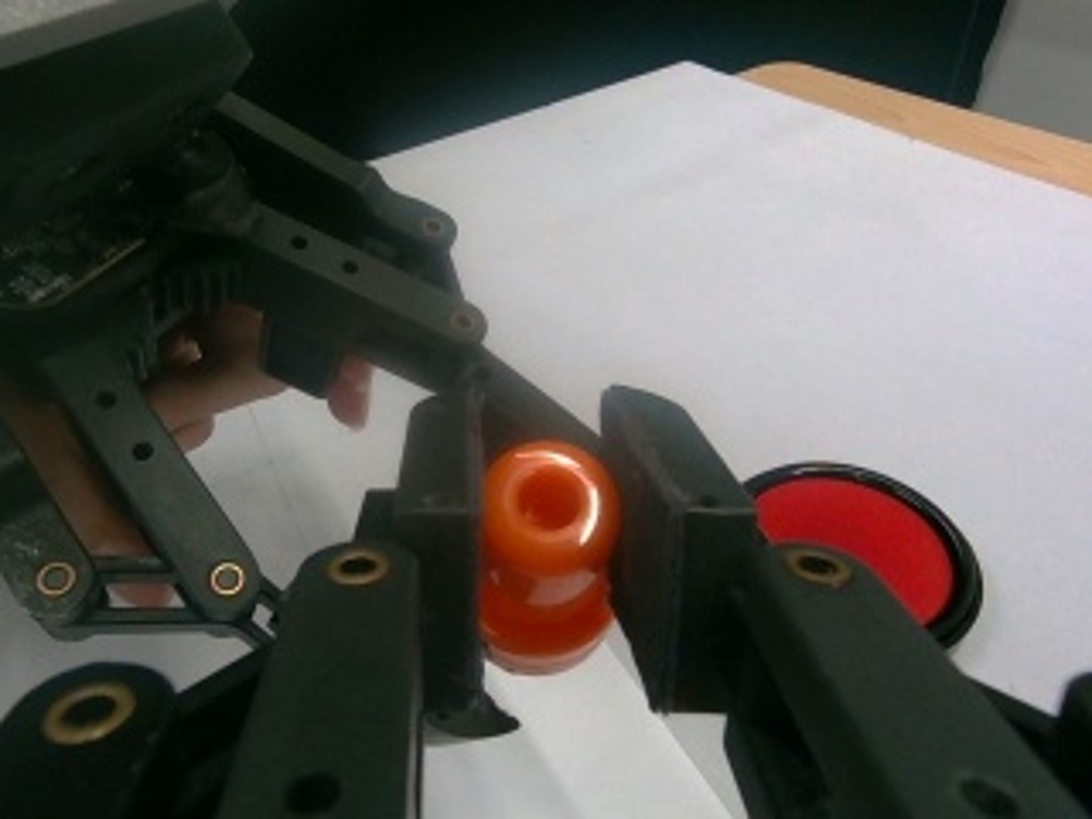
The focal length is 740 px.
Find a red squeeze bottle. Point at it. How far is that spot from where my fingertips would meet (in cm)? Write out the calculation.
Where the fingertips would meet: pixel (534, 465), depth: about 11.2 cm
Red squeeze bottle: pixel (551, 496), depth: about 9.1 cm
Forward = object depth - fingertip depth = 9.1 - 11.2 = -2.1 cm
Right of the fingertips: about 0.0 cm
Down from the fingertips: about 0.2 cm
Distance = sqrt(forward^2 + right^2 + down^2) = sqrt((-2.1)^2 + 0.0^2 + 0.2^2) = 2.1 cm
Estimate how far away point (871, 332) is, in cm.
29.1
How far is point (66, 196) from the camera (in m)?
0.11
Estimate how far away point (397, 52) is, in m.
0.58
